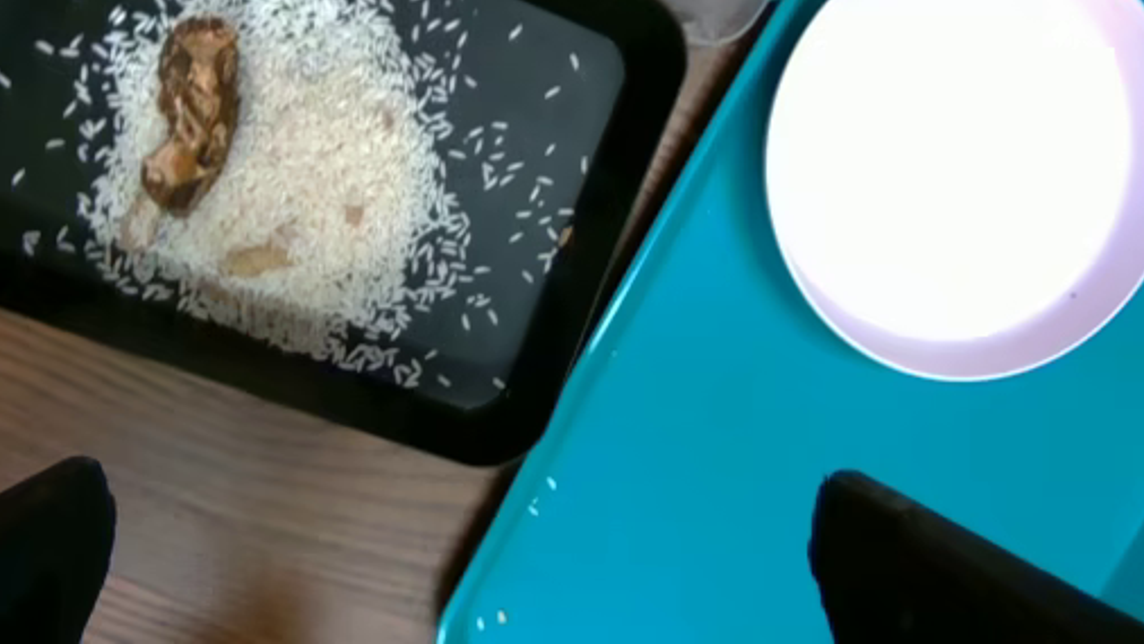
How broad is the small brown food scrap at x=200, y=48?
2.7cm
